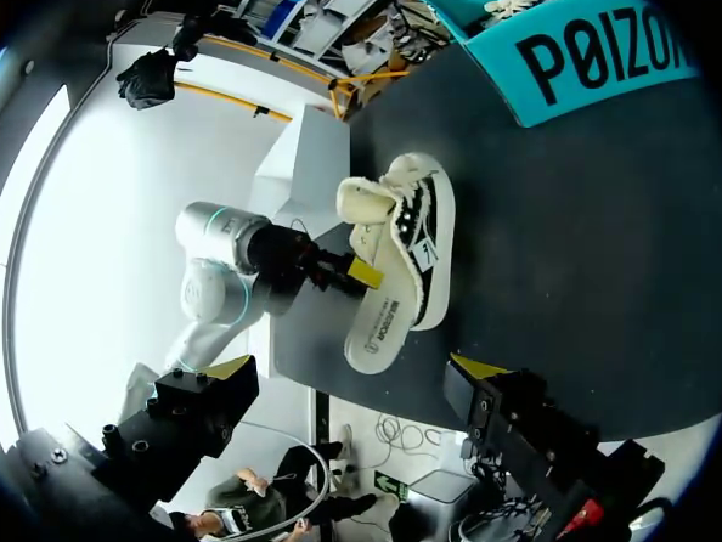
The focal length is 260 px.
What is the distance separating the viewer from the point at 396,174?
0.318 metres

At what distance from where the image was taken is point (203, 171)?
4.769 ft

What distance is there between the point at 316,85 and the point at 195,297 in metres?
2.314

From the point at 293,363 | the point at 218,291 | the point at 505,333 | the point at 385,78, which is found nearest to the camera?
the point at 505,333

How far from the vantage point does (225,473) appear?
1.161m

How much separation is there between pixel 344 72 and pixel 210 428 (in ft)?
9.068

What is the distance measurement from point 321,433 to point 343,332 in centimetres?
164.5

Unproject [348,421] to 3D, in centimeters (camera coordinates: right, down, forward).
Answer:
(-8.1, 102.1, 153.5)

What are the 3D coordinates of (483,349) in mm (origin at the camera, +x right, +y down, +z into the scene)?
(144, 92, 268)

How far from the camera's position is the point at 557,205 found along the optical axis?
217 mm

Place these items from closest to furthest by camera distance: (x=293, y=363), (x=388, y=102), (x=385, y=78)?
(x=388, y=102)
(x=293, y=363)
(x=385, y=78)

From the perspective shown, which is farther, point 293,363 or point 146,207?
point 146,207

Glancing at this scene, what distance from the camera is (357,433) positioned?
144.3cm

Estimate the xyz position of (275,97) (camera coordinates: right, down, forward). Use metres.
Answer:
(-0.765, -1.574, 1.849)

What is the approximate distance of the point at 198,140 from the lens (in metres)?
1.431

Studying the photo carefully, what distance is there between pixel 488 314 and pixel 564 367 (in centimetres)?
11.5

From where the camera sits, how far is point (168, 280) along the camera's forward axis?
1255mm

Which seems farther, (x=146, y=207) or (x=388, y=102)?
(x=146, y=207)

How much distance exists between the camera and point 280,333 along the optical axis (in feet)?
2.431

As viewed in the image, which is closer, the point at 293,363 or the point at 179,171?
the point at 293,363

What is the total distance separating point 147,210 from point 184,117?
81.0 centimetres

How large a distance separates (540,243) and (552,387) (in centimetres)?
15.6

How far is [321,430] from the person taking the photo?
5.474ft
